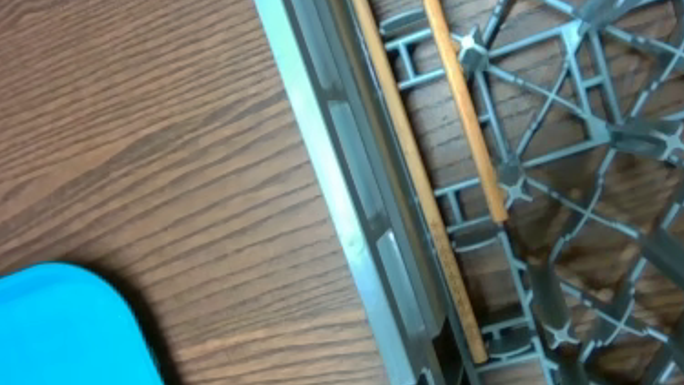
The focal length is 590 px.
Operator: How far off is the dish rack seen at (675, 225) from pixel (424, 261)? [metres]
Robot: ~0.122 m.
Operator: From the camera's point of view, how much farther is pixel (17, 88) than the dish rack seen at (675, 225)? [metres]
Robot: ~0.082 m.
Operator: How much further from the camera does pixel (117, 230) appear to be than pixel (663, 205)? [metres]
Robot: ~0.080 m.
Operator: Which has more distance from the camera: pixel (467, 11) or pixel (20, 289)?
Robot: Pixel (20, 289).
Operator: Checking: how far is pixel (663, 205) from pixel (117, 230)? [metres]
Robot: ~0.288 m.
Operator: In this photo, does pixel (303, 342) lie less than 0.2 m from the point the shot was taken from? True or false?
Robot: False.
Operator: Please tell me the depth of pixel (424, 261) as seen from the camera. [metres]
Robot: ~0.260 m.
